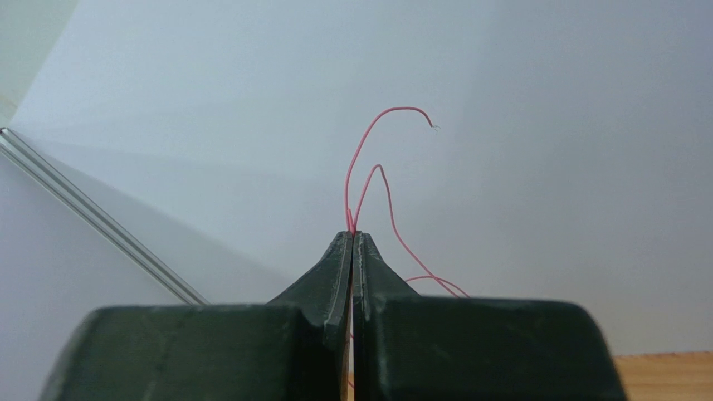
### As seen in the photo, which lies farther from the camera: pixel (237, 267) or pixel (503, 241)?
pixel (237, 267)

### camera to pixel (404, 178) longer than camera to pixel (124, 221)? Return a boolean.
false

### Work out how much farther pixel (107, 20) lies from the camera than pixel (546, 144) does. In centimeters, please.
roughly 9.1 centimetres

